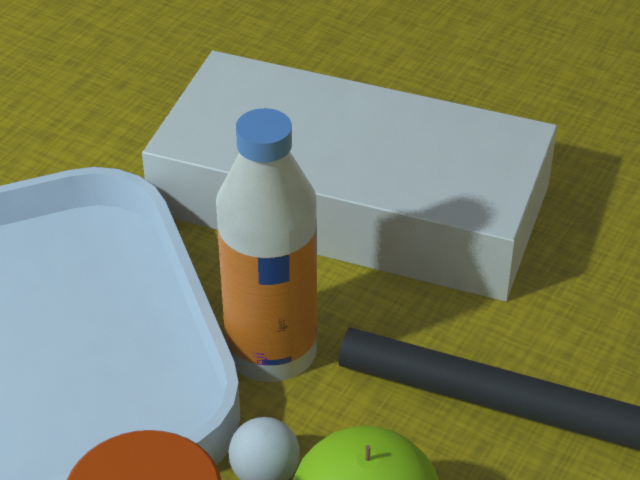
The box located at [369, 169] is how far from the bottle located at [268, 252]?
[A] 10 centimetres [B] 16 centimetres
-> B
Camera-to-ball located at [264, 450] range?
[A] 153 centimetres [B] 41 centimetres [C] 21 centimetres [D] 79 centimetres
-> D
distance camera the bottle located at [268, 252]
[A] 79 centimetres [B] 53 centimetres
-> A
